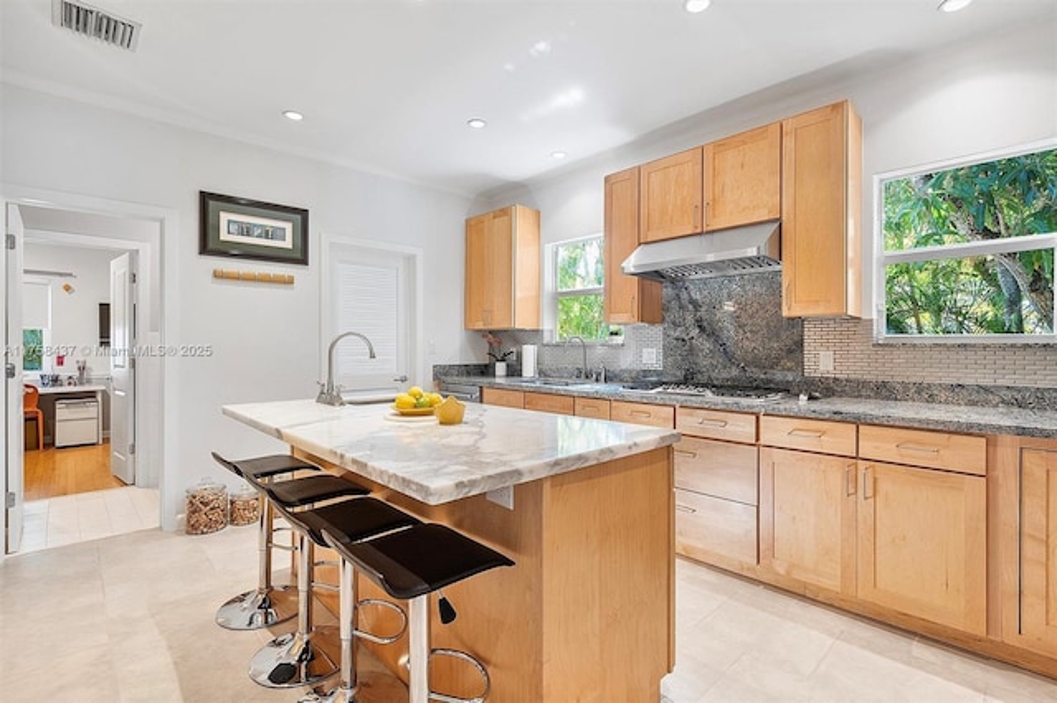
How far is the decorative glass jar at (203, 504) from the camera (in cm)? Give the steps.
Endpoints: (206, 480), (206, 534)
True span ~ 35.6 cm
Span in the image = 534 - 480 = 54 px
Focal length ~ 520 px
Depth = focal length * true span / span in the image = 520 * 35.6 / 54 = 342.8 cm
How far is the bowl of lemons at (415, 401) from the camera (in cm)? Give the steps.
Endpoints: (393, 402), (444, 400)
True span ~ 21.2 cm
Span in the image = sqrt((444 - 393)**2 + (402 - 400)**2) = 51 px
Depth = focal length * true span / span in the image = 520 * 21.2 / 51 = 216.2 cm
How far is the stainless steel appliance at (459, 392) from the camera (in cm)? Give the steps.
Endpoints: (438, 388), (481, 394)
True span ~ 37.5 cm
Span in the image = sqrt((481 - 438)**2 + (394 - 388)**2) = 43 px
Depth = focal length * true span / span in the image = 520 * 37.5 / 43 = 453.5 cm
